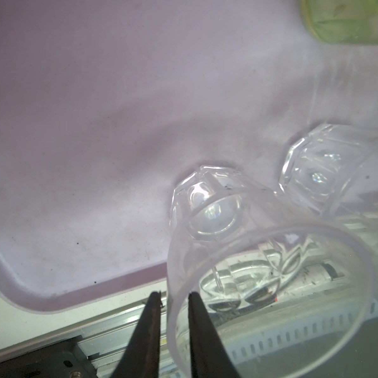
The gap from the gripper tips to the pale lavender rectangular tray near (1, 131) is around 14 cm.
